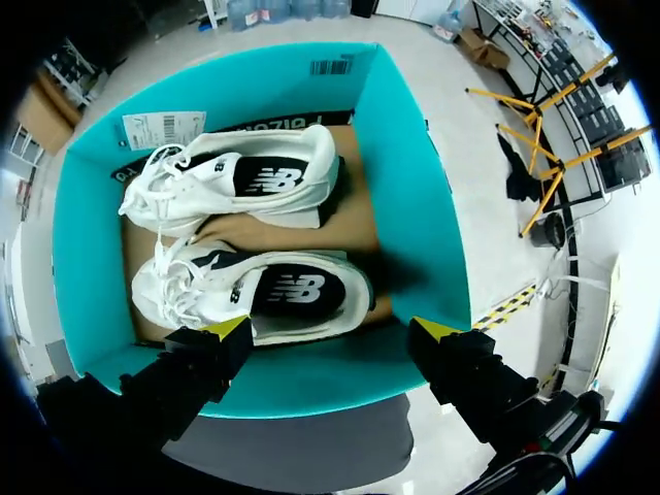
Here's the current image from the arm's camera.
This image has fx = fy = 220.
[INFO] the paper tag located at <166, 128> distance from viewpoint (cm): 18
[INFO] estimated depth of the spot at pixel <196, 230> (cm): 24
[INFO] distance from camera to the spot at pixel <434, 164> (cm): 13
